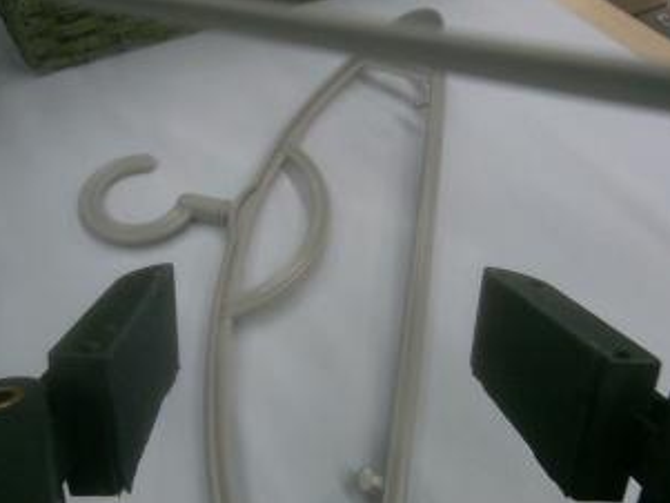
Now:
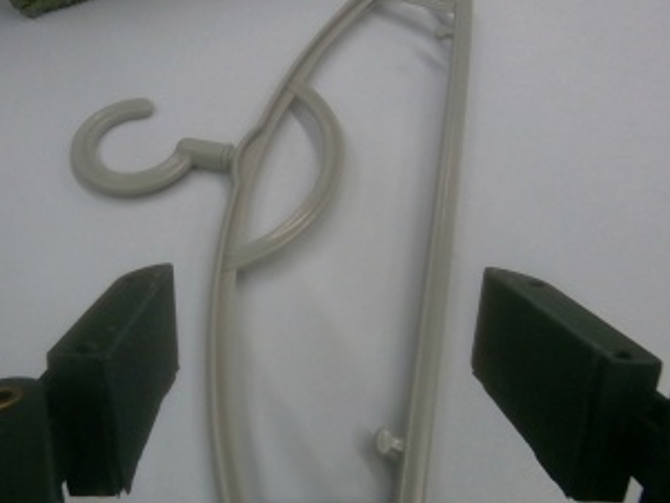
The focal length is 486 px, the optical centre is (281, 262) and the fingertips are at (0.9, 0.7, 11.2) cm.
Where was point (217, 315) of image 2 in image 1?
[214, 360]
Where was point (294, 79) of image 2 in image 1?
[286, 140]
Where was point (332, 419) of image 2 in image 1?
[318, 458]
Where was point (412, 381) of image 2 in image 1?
[392, 423]
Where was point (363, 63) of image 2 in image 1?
[349, 126]
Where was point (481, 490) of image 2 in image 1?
out of view
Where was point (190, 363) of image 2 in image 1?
[189, 403]
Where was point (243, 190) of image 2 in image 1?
[239, 242]
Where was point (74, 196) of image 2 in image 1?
[80, 245]
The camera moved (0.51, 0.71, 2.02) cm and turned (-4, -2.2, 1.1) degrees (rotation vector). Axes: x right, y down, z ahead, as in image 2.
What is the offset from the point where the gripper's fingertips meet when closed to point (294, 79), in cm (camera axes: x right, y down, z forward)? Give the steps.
In image 1: (286, 140)
Lens distortion: small
With the camera's turn undone = (286, 140) rotated by (4, 2.2, -1.1) degrees = (302, 103)
Disparity in y = 103 − 79 = 24 px
Pixels from centre = 103 − 262 = -159 px
Depth = (focal length × move down − pixels from centre × move ahead) / disparity = (486 × 0.71 − (-159) × 2.02) / 24 = (345.06 − (-321.18)) / 24 = 666.24 / 24 = 27.8 cm
Right of the camera = (x − centre x) × depth / focal length = (294 − 281) × 27.8 / 486 = 0.7 cm
Down from the camera = (y − centre y) × depth / focal length = (79 − 262) × 27.8 / 486 = -10.5 cm
From the fingertips = (right, down, depth) − fingertips = (0.7, -10.5, 27.8) − (0.9, 0.7, 11.2) = (-0.2, -11.2, 16.6) cm
Between the fingers? no
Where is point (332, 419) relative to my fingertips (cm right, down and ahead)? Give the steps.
In image 1: (318, 458)
Lens distortion: small
With the camera's turn undone = (318, 458) rotated by (4, 2.2, -1.1) degrees = (339, 419)
Disparity in x = 339 − 332 = 7 px, too small to triangulate
Depth by eye ≈ 18.4 cm
Right of the camera = (x − centre x) × depth / focal length = (332 − 281) × 18.4 / 486 = 1.9 cm
Down from the camera = (y − centre y) × depth / focal length = (419 − 262) × 18.4 / 486 = 5.9 cm
From the fingertips = (right, down, depth) − fingertips = (1.9, 5.9, 18.4) − (0.9, 0.7, 11.2) = (1.0, 5.2, 7.2) cm
Between the fingers? no
